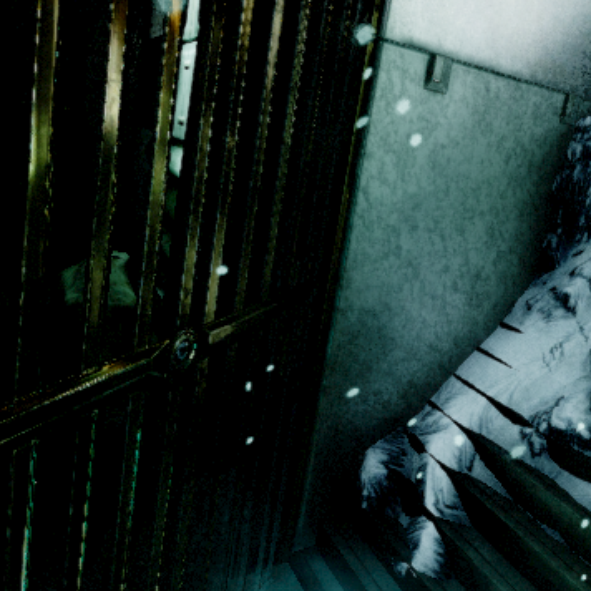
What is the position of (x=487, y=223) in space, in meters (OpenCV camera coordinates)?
(1.05, -0.40, 2.78)

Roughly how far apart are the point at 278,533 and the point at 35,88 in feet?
8.06

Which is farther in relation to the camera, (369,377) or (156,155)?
(369,377)

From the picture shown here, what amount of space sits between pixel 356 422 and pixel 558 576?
3.57 feet

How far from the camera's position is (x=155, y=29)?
462 centimetres

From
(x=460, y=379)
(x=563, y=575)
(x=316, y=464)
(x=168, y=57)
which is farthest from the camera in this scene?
(x=460, y=379)

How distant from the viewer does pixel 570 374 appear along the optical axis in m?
2.59

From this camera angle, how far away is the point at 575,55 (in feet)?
8.73

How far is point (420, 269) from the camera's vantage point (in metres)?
2.68

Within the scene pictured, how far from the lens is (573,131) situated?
285cm

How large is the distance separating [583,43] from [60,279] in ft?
12.5

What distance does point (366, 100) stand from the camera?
2.21 m

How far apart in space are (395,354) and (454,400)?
18.0 inches

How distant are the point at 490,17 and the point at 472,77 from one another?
0.96 feet

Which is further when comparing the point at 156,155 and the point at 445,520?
the point at 445,520

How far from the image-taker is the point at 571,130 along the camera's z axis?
2840mm

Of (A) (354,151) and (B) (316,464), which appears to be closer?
(A) (354,151)

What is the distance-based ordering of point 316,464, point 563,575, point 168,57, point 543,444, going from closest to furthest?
point 168,57
point 563,575
point 543,444
point 316,464

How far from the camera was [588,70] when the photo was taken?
274 centimetres

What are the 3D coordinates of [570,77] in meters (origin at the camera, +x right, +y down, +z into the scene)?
(1.53, -1.21, 2.70)

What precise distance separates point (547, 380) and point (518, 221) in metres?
0.88

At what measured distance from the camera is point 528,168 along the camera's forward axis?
110 inches

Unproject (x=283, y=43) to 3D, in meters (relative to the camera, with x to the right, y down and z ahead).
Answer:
(-0.05, -1.04, 2.10)
